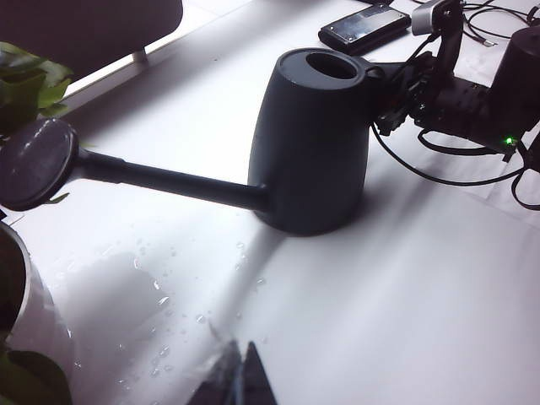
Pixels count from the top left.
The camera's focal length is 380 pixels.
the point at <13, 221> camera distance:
44.0cm
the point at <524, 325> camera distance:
37.5cm
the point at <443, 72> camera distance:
38.2cm
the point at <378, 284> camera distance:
40.0cm
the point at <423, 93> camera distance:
38.9cm
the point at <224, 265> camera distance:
41.1cm
